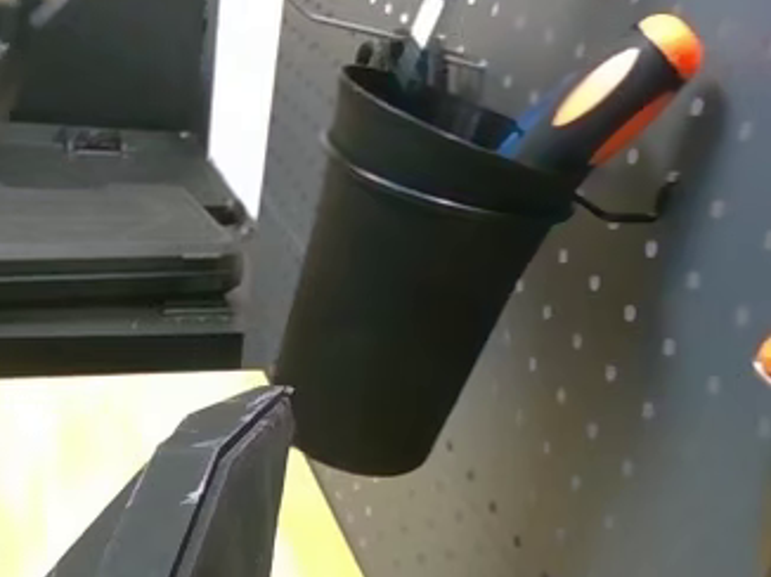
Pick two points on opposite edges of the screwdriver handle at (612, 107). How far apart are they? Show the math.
Physical size ~ 2.3 cm
Opposite edges: (585, 77), (636, 133)
Apparent size = sqrt((636 - 585)**2 + (133 - 77)**2) = 76 px
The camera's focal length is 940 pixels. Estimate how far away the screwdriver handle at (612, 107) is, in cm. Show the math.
Distance from the camera = focal length * physical size / apparent size = 940 * 2.3 / 76 = 28.4 cm
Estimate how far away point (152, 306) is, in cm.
99.8
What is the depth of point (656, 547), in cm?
32.3
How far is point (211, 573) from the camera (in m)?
0.093
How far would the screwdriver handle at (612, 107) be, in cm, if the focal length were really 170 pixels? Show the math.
Distance from the camera = focal length * physical size / apparent size = 170 * 2.3 / 76 = 5.1 cm
